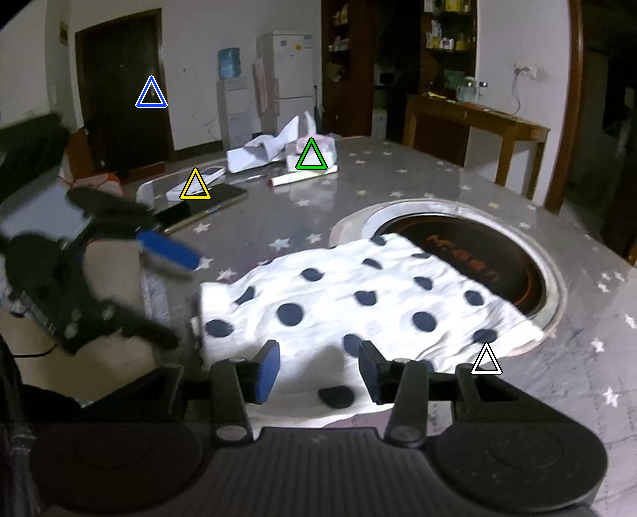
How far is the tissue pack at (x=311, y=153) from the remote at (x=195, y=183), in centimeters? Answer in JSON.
{"answer_cm": 22.5}

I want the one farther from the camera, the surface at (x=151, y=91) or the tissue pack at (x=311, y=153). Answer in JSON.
{"answer": "surface at (x=151, y=91)"}

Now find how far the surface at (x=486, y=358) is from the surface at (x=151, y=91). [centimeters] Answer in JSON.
{"answer_cm": 390.6}

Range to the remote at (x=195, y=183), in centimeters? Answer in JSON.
{"answer_cm": 50.9}

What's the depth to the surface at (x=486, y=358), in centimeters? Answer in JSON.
{"answer_cm": 18.5}

